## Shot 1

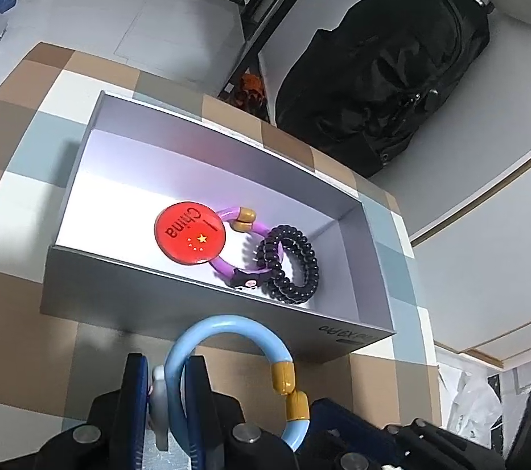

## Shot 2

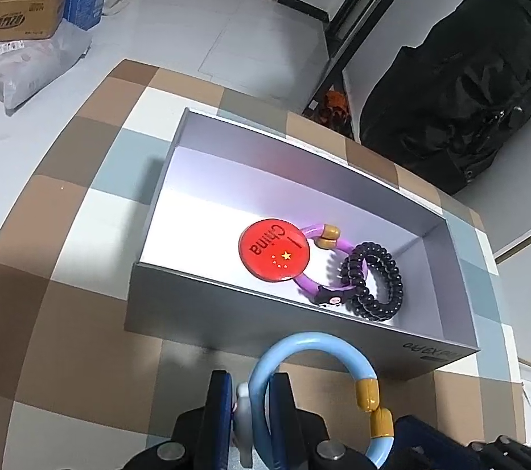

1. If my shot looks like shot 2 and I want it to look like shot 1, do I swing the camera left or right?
Right
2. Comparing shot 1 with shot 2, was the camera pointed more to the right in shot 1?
Yes
